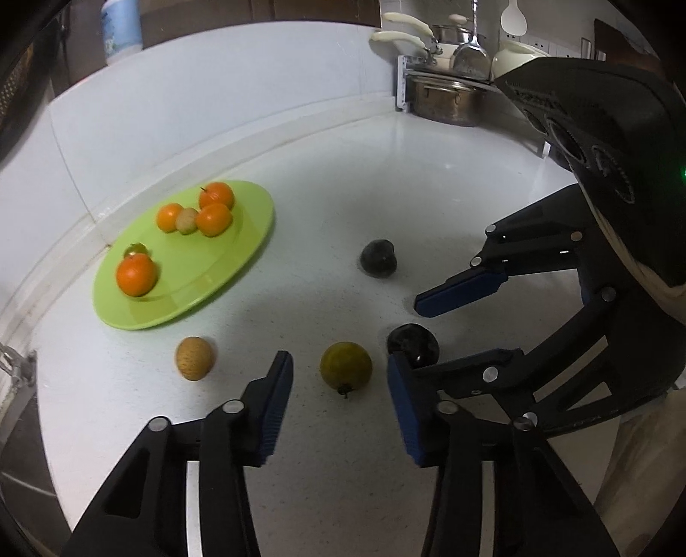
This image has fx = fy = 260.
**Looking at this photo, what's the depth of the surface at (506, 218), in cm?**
13.4 centimeters

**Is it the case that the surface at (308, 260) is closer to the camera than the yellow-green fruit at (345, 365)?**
no

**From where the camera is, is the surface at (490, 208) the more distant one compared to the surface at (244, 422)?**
yes

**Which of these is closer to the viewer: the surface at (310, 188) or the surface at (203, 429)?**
the surface at (203, 429)

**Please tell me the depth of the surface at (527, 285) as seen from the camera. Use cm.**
18.4 centimeters

